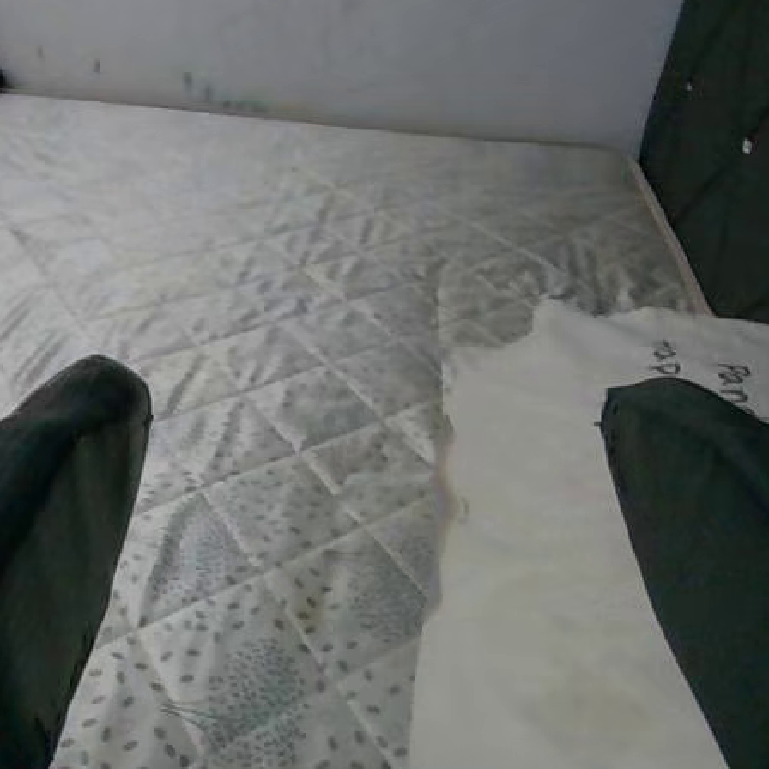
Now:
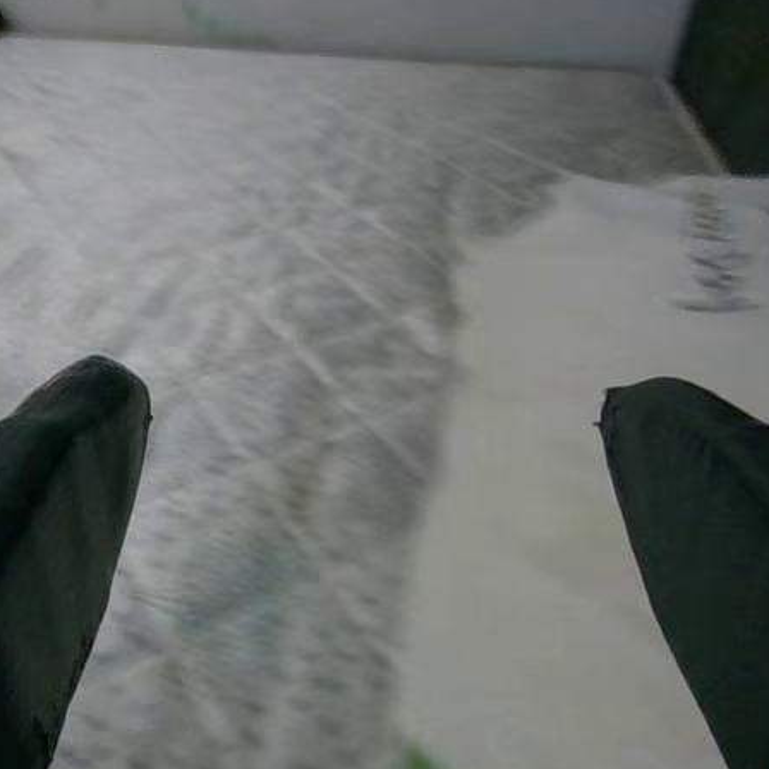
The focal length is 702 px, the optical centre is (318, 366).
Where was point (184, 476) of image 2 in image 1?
[204, 587]
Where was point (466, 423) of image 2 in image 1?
[459, 560]
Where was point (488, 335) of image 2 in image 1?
[477, 466]
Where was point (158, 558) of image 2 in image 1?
[185, 672]
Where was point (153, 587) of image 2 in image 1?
[182, 700]
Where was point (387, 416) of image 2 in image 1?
[384, 522]
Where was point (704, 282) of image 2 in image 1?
hidden
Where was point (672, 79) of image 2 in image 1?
[640, 160]
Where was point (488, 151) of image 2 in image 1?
[471, 236]
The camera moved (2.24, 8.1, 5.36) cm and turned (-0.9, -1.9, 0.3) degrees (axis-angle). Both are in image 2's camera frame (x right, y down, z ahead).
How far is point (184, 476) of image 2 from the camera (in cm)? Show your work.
Match in image 1: (204, 587)
Lens distortion: small
With the camera's turn undone = (204, 587) rotated by (0.9, 1.9, -0.3) degrees = (229, 574)
Parallax in y = 574 - 476 = 98 px
Pixels from centre = 574 - 366 = 208 px
Depth = (focal length * move down - pixels from centre * move ahead) / parallax = (702 * 8.1 - 208 * 5.36) / 98 = (5686.2 - 1114.88) / 98 = 4571.32 / 98 = 46.6 cm
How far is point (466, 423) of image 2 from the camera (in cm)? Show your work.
Match in image 1: (459, 560)
Lens distortion: small
With the camera's turn undone = (459, 560) rotated by (0.9, 1.9, -0.3) degrees = (484, 549)
Parallax in y = 549 - 423 = 126 px
Pixels from centre = 549 - 366 = 183 px
Depth = (focal length * move down - pixels from centre * move ahead) / parallax = (702 * 8.1 - 183 * 5.36) / 126 = (5686.2 - 980.88) / 126 = 4705.32 / 126 = 37.3 cm
